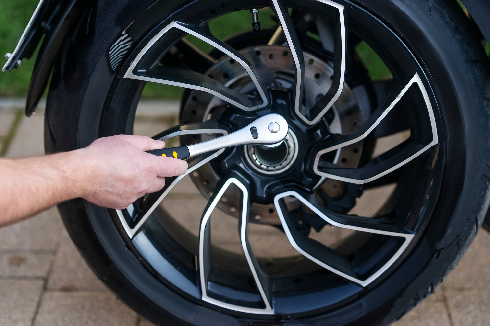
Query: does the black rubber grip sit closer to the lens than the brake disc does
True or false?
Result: true
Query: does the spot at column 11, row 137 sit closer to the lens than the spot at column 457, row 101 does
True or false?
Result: false
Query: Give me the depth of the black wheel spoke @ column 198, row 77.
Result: 97 cm
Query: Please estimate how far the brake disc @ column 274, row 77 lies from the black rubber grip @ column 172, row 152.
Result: 25 cm
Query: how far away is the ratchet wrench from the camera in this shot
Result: 94 cm
